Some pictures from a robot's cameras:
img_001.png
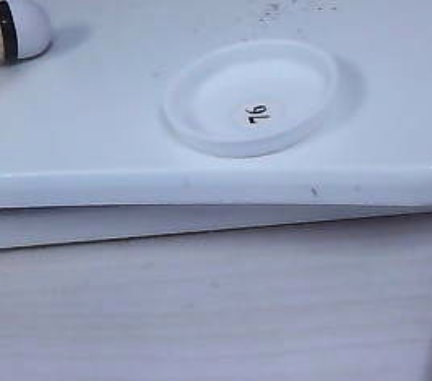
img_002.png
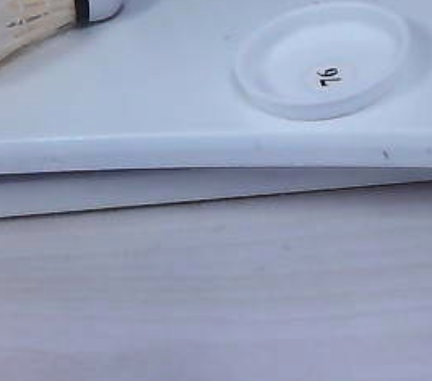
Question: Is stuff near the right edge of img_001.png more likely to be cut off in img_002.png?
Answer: Yes

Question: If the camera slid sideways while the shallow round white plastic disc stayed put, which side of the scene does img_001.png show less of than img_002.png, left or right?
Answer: Left

